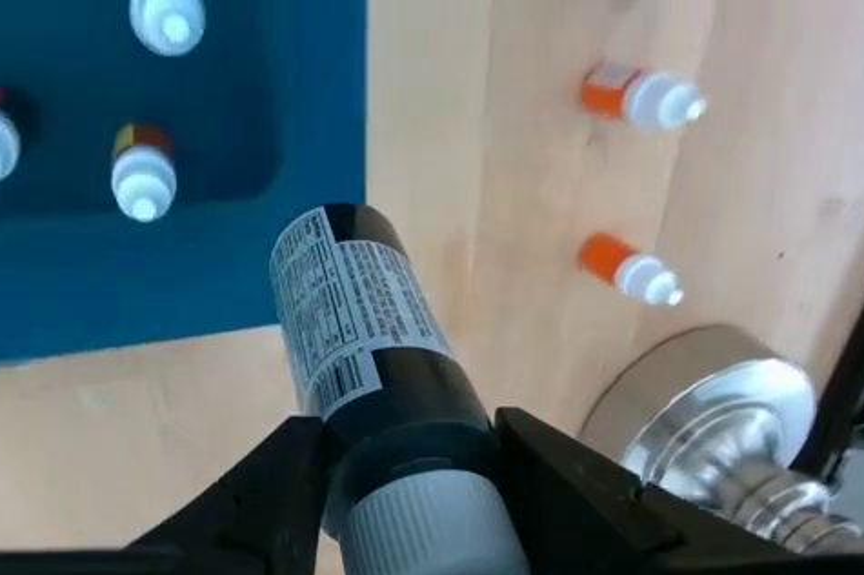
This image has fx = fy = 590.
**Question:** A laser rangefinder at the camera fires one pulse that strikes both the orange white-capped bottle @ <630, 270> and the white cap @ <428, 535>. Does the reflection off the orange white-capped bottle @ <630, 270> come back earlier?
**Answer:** No

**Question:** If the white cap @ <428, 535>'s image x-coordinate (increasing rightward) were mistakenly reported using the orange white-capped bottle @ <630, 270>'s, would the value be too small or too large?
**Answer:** Too large

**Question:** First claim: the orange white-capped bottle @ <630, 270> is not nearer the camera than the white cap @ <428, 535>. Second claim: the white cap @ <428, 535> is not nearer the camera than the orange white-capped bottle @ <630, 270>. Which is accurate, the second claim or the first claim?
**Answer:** The first claim

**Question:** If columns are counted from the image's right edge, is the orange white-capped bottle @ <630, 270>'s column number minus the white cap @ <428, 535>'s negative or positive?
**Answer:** Negative

